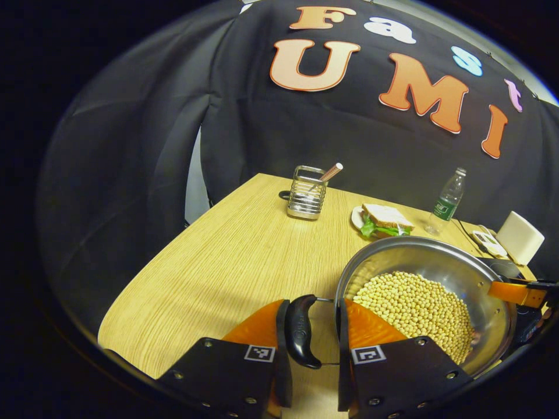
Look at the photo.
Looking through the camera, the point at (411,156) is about 52 centimeters away.
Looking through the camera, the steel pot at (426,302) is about 14 centimeters away.
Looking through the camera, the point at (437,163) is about 49 centimeters away.
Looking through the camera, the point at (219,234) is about 30 centimeters away.
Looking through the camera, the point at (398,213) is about 40 centimeters away.
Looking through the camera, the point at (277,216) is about 38 centimeters away.
